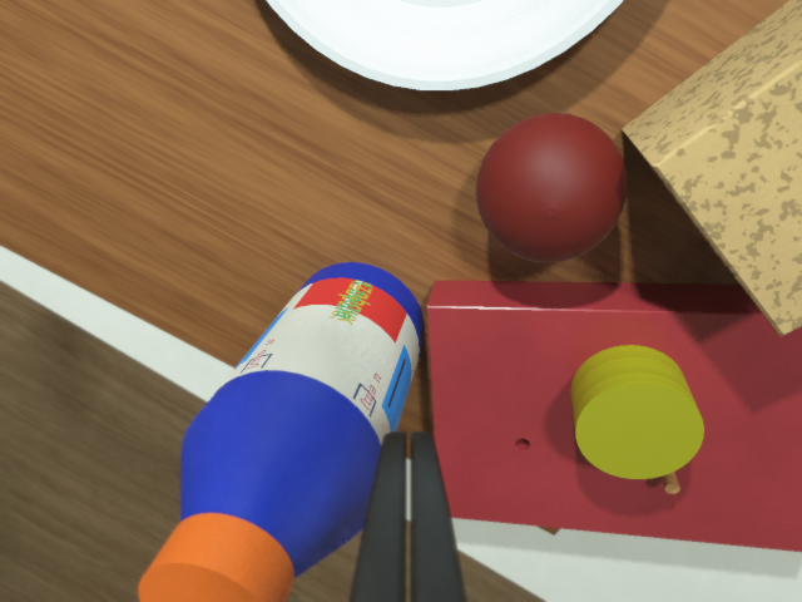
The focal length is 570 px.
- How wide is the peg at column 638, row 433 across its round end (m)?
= 0.04
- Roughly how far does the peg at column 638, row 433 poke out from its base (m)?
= 0.02
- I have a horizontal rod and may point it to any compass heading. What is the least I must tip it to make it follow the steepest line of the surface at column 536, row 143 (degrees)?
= 51
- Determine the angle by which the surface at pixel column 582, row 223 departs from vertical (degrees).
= 65
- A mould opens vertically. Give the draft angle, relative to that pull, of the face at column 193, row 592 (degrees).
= 90
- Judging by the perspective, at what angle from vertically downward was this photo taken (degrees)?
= 29
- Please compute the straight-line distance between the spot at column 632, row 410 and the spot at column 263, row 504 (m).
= 0.11
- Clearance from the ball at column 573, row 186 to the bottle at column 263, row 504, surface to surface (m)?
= 0.04
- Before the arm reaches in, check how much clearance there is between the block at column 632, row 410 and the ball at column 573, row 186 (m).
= 0.02
